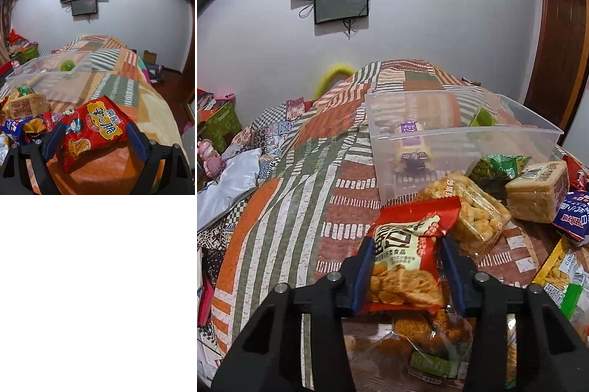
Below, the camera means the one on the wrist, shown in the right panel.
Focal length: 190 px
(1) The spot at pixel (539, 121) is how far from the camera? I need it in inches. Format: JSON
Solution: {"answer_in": 8.0}
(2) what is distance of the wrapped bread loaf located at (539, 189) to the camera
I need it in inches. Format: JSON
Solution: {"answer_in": 4.9}
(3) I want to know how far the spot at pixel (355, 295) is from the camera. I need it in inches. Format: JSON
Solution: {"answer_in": 2.7}
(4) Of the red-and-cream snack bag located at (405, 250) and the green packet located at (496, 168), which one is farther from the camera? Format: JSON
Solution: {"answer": "green packet"}
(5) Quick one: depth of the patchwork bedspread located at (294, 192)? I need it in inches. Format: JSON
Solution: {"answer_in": 8.2}
